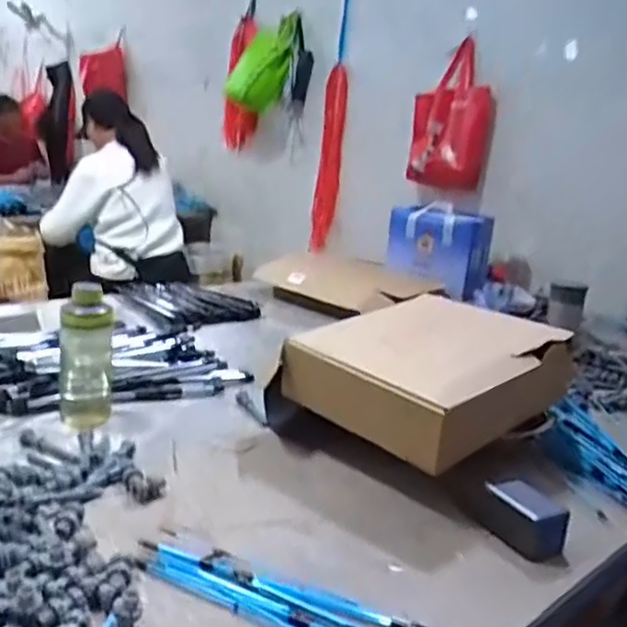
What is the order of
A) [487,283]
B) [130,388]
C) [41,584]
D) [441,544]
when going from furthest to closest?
[487,283]
[130,388]
[441,544]
[41,584]

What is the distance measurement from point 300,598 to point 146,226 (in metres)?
1.615

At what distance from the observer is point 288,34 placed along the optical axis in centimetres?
208.6

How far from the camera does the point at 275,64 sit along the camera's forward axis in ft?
6.923

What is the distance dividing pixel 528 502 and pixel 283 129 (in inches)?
68.73

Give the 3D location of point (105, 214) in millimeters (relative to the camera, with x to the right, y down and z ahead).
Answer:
(-650, -308, 2055)

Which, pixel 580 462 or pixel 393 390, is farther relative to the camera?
pixel 580 462

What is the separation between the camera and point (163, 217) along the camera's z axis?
2.092 meters

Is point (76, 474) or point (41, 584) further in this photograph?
point (76, 474)

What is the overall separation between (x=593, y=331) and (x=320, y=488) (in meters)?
0.831

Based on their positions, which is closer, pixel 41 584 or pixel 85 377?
pixel 41 584

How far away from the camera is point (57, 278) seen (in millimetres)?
2319

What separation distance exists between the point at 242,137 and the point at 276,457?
1.722 metres

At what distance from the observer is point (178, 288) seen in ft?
4.868

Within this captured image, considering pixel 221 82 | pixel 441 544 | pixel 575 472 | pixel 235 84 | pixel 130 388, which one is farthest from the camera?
pixel 221 82

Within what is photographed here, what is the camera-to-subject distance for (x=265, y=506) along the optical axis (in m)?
0.751

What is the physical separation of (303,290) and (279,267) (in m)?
0.150

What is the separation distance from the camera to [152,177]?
2073 mm

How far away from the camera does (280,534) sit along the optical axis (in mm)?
701

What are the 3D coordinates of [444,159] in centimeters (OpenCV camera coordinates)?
(33.7, -39.7, 169.6)

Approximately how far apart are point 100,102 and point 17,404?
1.425m

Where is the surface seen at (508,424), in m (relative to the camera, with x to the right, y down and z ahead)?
(0.264, 0.150, 0.890)

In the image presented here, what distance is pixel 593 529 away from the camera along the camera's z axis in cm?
75.0
